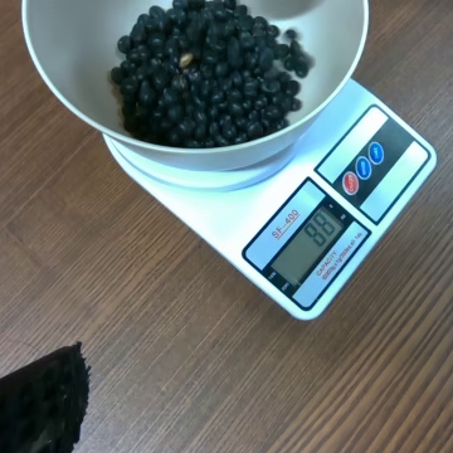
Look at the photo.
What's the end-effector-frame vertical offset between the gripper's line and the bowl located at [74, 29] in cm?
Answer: 7.2 cm up
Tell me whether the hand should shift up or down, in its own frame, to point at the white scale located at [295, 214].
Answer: down
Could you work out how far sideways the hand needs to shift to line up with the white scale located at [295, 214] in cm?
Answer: 0.6 cm right
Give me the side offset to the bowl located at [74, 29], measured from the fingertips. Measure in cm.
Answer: 11.6 cm left
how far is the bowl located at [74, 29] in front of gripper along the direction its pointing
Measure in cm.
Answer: about 17.7 cm
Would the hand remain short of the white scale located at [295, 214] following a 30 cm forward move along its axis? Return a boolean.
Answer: false
